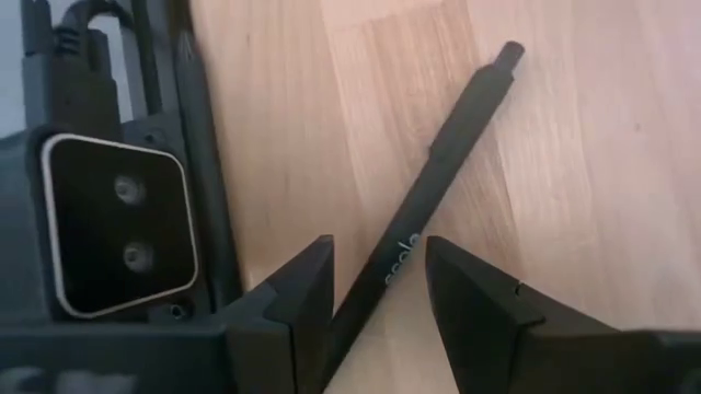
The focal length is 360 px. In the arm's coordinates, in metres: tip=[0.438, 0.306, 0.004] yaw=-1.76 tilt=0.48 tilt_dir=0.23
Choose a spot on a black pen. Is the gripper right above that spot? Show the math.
Black pen: at (432, 197)
Where the gripper would land: (384, 256)
Gap right in the picture ~ 0.014 m
Gap up in the picture ~ 0.018 m
Picture right, in the arm's axes = (cos(yaw), sin(yaw)) = (cos(-1.76), sin(-1.76)) = (-0.188, -0.982)
Picture up, in the arm's axes = (-sin(yaw), cos(yaw)) = (0.982, -0.188)
Move = gap right * picture right + gap up * picture up = 0.014 * (-0.188, -0.982) + 0.018 * (0.982, -0.188) = (0.015, -0.017) m
Target = tip + move = (0.438, 0.306) + (0.015, -0.017) = (0.453, 0.289) m
Length of the move = sqrt(0.015**2 + (-0.017)**2) = 0.023 m
Lined up (within 0.02 m)? 0.023 >= 0.02, so no
